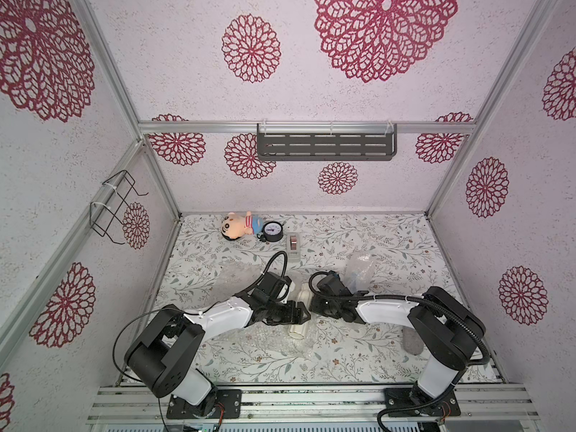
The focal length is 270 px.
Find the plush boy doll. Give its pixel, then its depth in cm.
(233, 227), 108.3 cm
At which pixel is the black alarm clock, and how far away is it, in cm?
(272, 231), 114.0 cm
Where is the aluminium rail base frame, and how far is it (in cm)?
(509, 407), 76.1 cm
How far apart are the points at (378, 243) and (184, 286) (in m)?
0.794
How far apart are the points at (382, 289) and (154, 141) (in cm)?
101.1
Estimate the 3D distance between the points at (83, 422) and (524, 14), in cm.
162.4
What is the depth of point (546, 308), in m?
0.721
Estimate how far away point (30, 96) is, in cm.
57.4
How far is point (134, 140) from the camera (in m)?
0.950
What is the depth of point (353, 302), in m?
0.689
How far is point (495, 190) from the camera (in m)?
0.903
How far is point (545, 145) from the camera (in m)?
0.720
